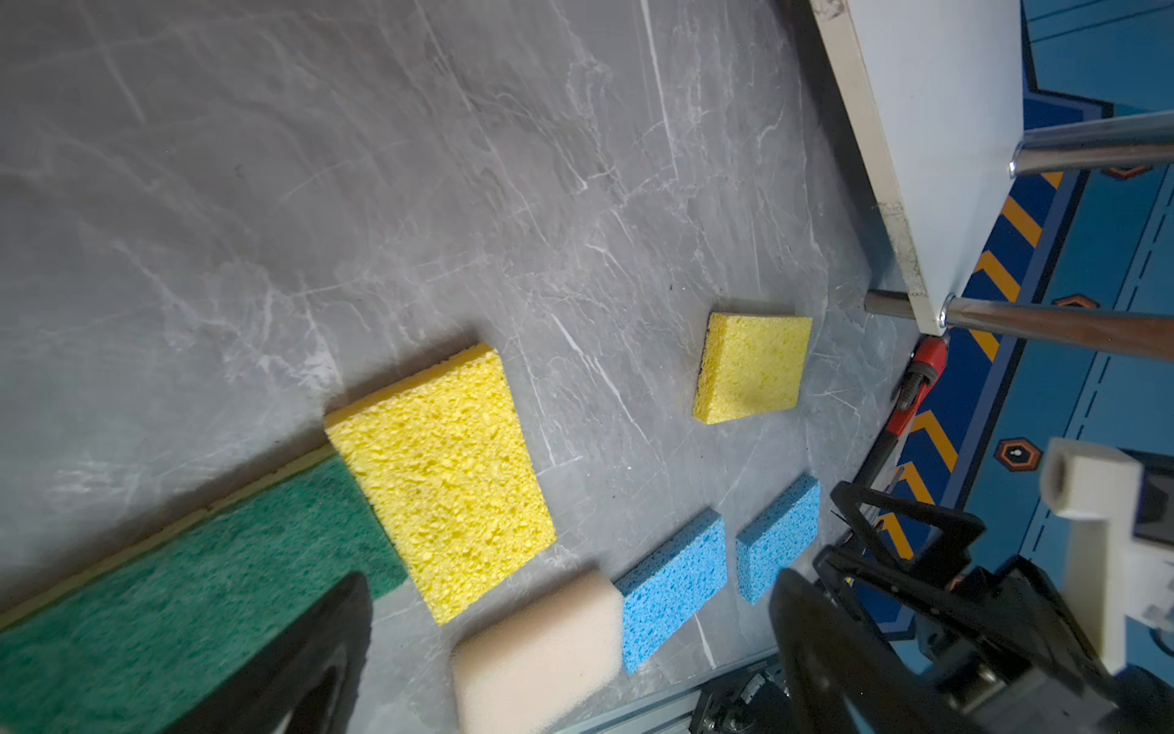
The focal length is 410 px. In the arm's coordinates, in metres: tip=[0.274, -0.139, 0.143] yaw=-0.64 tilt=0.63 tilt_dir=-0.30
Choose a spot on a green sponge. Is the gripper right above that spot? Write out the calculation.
Green sponge: pixel (120, 656)
Where the gripper would land: (434, 424)
Offset right in the image ≈ -0.110 m
Offset up in the image ≈ -0.052 m
Image right, in the arm's axes = (cos(yaw), sin(yaw)) = (cos(-0.64), sin(-0.64)) = (0.802, -0.597)
Image up, in the arm's axes = (-sin(yaw), cos(yaw)) = (0.597, 0.802)
Move = offset right × image right + offset up × image up = -0.110 × (0.802, -0.597) + (-0.052) × (0.597, 0.802) = (-0.119, 0.024) m
Goal = tip + move = (0.274, -0.139) + (-0.119, 0.024) = (0.155, -0.115) m
Distance to move = √((-0.119)² + 0.024²) = 0.121 m
Lined up (within 0.02 m)? 0.121 ≥ 0.02, so no
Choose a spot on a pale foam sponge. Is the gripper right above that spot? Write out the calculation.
Pale foam sponge: pixel (430, 444)
Where the gripper would land: (434, 424)
Offset right in the image ≈ -0.003 m
Offset up in the image ≈ -0.008 m
Image right, in the arm's axes = (cos(yaw), sin(yaw)) = (cos(-0.64), sin(-0.64)) = (0.802, -0.597)
Image up, in the arm's axes = (-sin(yaw), cos(yaw)) = (0.597, 0.802)
Move = offset right × image right + offset up × image up = -0.003 × (0.802, -0.597) + (-0.008) × (0.597, 0.802) = (-0.007, -0.005) m
Goal = tip + move = (0.274, -0.139) + (-0.007, -0.005) = (0.267, -0.144) m
Distance to move = √((-0.007)² + (-0.005)²) = 0.009 m
Lined up (within 0.02 m)? 0.009 < 0.02, so yes
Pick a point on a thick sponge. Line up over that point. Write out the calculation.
Thick sponge: pixel (756, 347)
Where the gripper would land: (434, 424)
Offset right in the image ≈ 0.239 m
Offset up in the image ≈ -0.001 m
Image right, in the arm's axes = (cos(yaw), sin(yaw)) = (cos(-0.64), sin(-0.64)) = (0.802, -0.597)
Image up, in the arm's axes = (-sin(yaw), cos(yaw)) = (0.597, 0.802)
Move = offset right × image right + offset up × image up = 0.239 × (0.802, -0.597) + (-0.001) × (0.597, 0.802) = (0.191, -0.143) m
Goal = tip + move = (0.274, -0.139) + (0.191, -0.143) = (0.465, -0.282) m
Distance to move = √(0.191² + (-0.143)²) = 0.239 m
Lined up before the move (within 0.02 m)? 0.239 ≥ 0.02, so no
